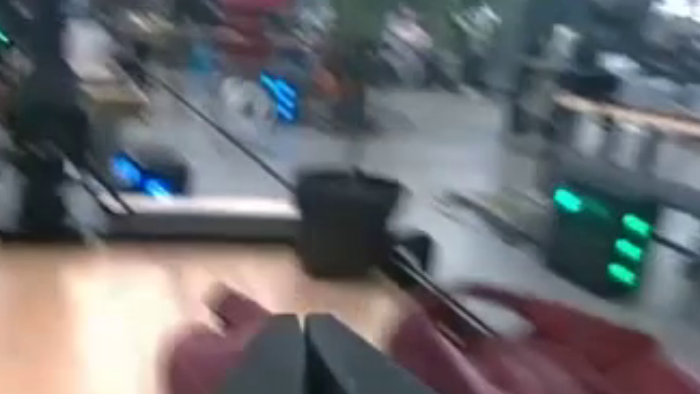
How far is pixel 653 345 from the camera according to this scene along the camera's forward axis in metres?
0.525

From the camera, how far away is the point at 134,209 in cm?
78.7

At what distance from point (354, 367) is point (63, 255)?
0.671m

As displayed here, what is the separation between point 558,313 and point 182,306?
32.4cm

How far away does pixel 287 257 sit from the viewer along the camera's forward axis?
2.608ft

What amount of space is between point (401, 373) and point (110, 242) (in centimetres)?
71.6

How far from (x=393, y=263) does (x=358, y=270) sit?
0.168ft

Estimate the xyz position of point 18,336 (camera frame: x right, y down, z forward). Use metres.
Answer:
(-0.256, 0.108, 0.502)

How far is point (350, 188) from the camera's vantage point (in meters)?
0.718

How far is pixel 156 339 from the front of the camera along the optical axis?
0.541 metres

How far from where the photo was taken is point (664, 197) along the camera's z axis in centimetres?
350.2

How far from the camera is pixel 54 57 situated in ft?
2.232

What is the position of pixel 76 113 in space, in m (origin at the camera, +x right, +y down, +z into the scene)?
(-0.280, -0.087, 0.687)

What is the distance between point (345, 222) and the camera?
28.77 inches

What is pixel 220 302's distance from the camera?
488 millimetres

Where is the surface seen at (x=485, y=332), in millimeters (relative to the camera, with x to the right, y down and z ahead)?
(117, 121, 644)
